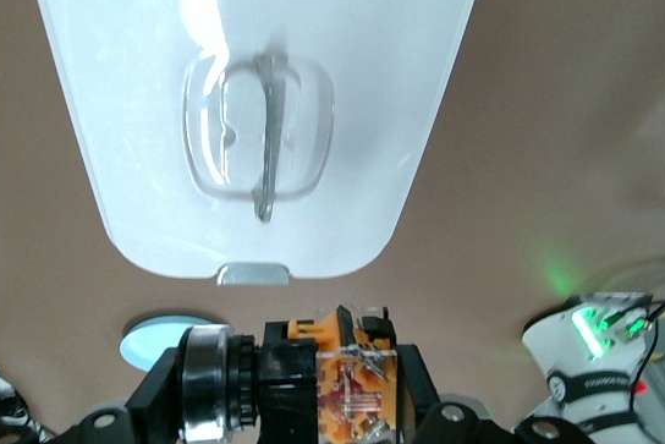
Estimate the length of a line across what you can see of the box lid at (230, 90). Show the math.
Actual span ≈ 23.5 cm
Endpoints: (62, 90), (444, 90)
Apparent span = 444 − 62 = 382 px
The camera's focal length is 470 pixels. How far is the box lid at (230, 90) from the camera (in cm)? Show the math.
Distance from the camera = focal length × actual span ÷ apparent span = 470 × 23.5 ÷ 382 = 28.9 cm
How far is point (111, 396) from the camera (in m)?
0.926
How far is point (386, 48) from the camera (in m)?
0.278
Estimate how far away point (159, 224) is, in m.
0.365
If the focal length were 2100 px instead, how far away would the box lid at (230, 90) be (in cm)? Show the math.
Distance from the camera = focal length × actual span ÷ apparent span = 2100 × 23.5 ÷ 382 = 129.2 cm
